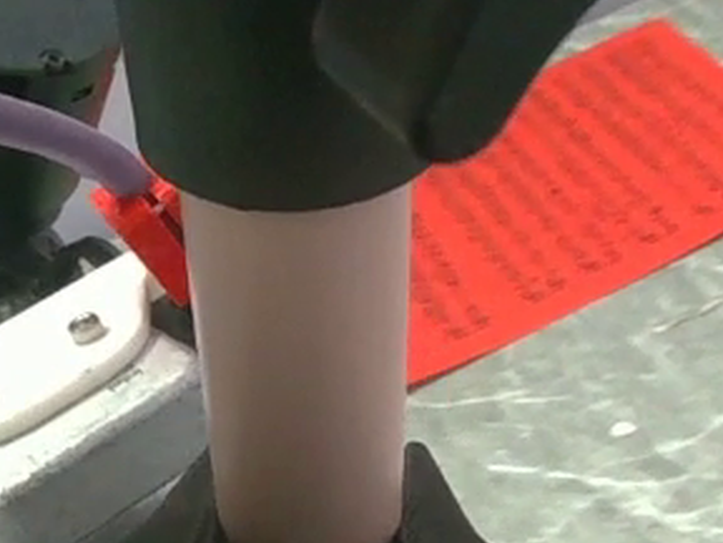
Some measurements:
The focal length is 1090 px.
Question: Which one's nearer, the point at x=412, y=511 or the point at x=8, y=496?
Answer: The point at x=412, y=511

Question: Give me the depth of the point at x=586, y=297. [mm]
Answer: Approximately 610 millimeters

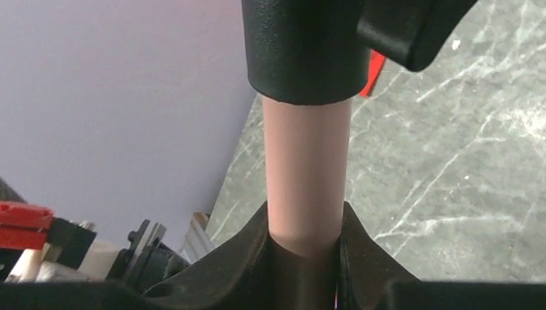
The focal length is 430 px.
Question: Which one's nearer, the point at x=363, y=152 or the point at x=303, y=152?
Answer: The point at x=303, y=152

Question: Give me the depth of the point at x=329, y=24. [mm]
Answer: Approximately 76 millimeters

